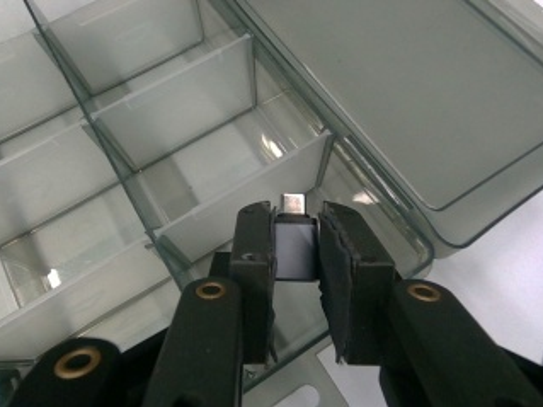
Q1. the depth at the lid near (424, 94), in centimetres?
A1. Around 17.1 cm.

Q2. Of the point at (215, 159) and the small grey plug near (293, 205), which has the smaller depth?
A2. The small grey plug near (293, 205), by the look of it.

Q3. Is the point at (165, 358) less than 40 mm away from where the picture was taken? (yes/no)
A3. no

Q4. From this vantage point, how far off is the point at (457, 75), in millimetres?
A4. Roughly 175 mm from the viewpoint.

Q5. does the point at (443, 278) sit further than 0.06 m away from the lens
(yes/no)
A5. yes

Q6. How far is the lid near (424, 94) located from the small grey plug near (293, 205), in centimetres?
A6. The distance is about 11.0 cm.

